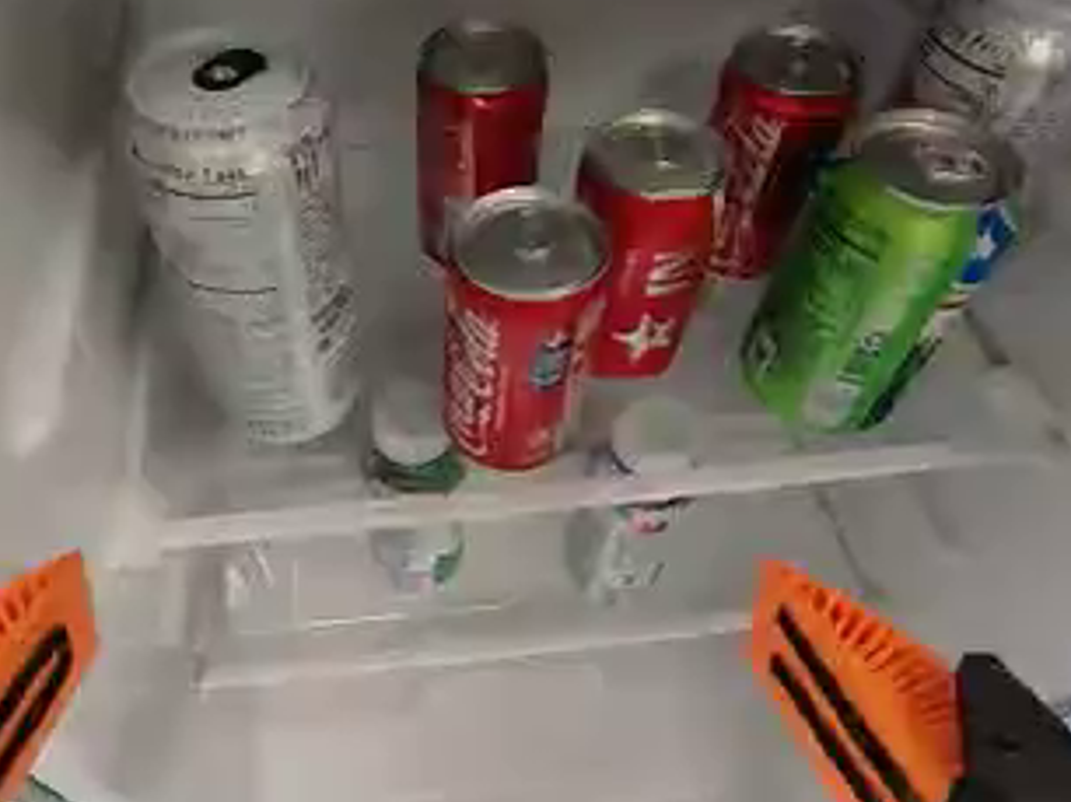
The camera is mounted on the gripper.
the silver-white can located at x=1027, y=43 observed depth: 10.7 inches.
sensor-to-shelf distance: 13.4 inches.
the tall white can located at x=246, y=243 longest dimension: 6.2 inches.
